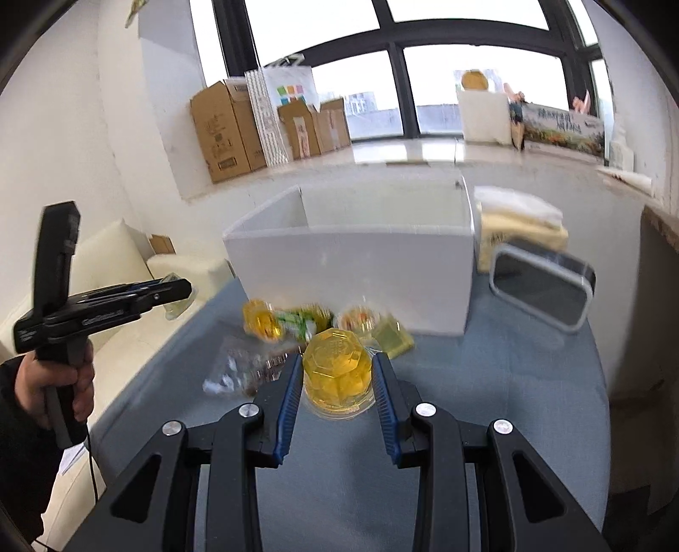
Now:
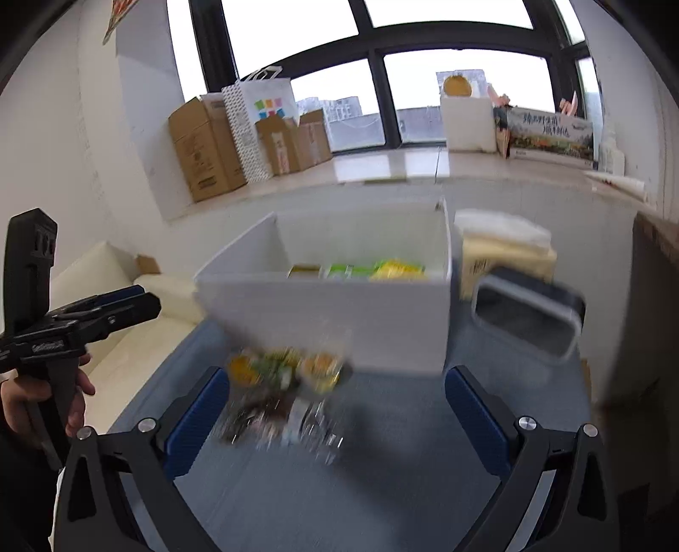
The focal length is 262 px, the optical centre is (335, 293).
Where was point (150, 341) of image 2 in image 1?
[161, 318]
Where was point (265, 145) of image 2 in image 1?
[286, 129]
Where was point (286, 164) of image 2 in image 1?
[307, 148]
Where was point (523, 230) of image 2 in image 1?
[536, 206]
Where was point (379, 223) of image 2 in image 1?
[401, 198]
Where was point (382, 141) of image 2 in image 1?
[400, 131]
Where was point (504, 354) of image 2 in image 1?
[521, 320]
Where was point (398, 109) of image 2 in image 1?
[415, 103]
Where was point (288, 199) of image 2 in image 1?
[311, 177]
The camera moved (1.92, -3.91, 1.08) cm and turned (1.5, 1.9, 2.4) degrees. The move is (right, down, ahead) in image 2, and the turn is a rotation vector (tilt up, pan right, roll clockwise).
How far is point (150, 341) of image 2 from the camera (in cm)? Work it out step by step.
Same point in image 1: (161, 318)
Lens distortion: too large to triangulate
Depth ≈ 85.8 cm
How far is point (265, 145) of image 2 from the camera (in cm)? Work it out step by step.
Same point in image 1: (286, 129)
Lens distortion: too large to triangulate
Depth ≈ 77.2 cm
